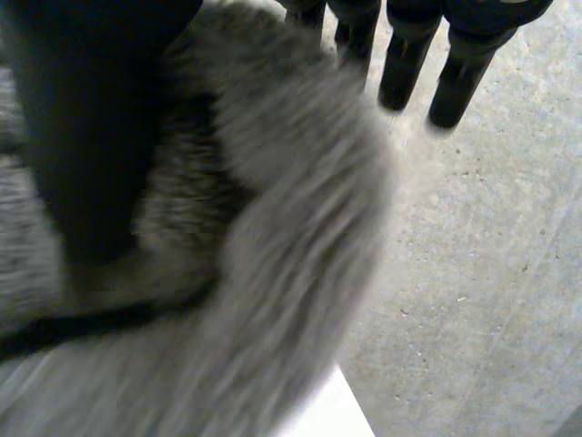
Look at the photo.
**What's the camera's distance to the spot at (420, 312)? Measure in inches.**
25.0 in

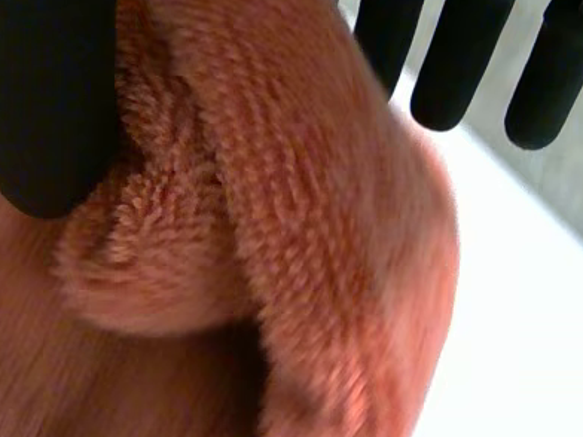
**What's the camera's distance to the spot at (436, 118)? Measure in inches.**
6.0 in

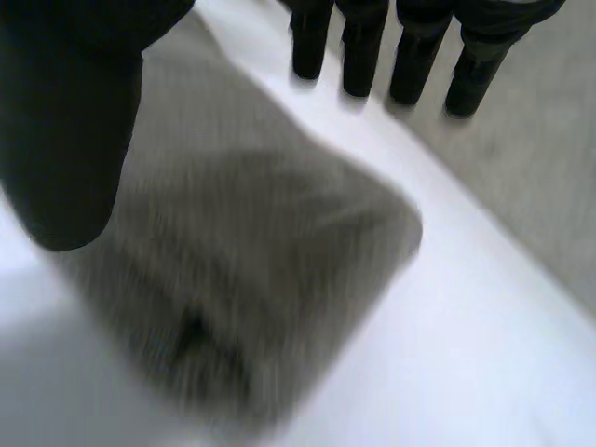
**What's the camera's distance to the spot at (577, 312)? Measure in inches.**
21.2 in

